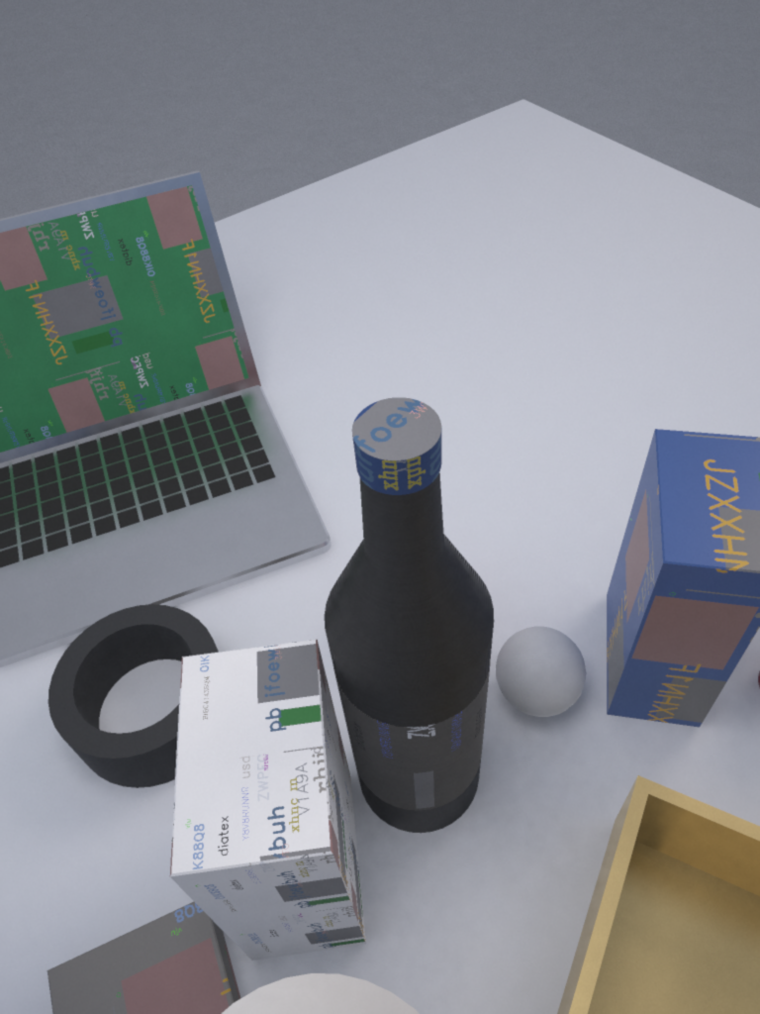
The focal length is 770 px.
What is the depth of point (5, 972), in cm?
43.0
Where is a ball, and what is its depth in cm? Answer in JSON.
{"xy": [540, 671], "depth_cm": 46.9}
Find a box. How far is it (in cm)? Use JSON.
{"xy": [265, 802], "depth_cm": 31.3}
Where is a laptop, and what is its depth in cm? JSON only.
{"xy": [132, 419], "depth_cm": 69.4}
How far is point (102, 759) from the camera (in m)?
0.459
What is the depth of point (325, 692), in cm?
36.6
